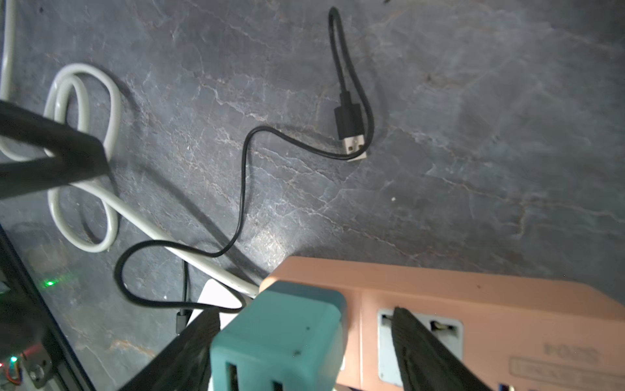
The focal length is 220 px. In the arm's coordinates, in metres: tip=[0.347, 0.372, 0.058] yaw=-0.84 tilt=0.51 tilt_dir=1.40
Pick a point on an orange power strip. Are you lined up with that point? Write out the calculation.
Orange power strip: pixel (474, 297)
Going straight down, the gripper lands at: (308, 319)
Error right in the picture: about 0.067 m
Error up in the picture: about 0.011 m
Picture right, in the arm's axes = (cos(yaw), sin(yaw)) = (cos(-0.84), sin(-0.84)) = (0.667, -0.745)
Picture up, in the arm's axes = (-sin(yaw), cos(yaw)) = (0.745, 0.667)
Move = error right * picture right + error up * picture up = 0.067 * (0.667, -0.745) + 0.011 * (0.745, 0.667) = (0.053, -0.043) m
New position = tip + move = (0.347, 0.372) + (0.053, -0.043) = (0.400, 0.329) m
Distance to move = sqrt(0.053^2 + (-0.043)^2) = 0.068 m
Lined up (within 0.02 m)? 0.068 >= 0.02, so no
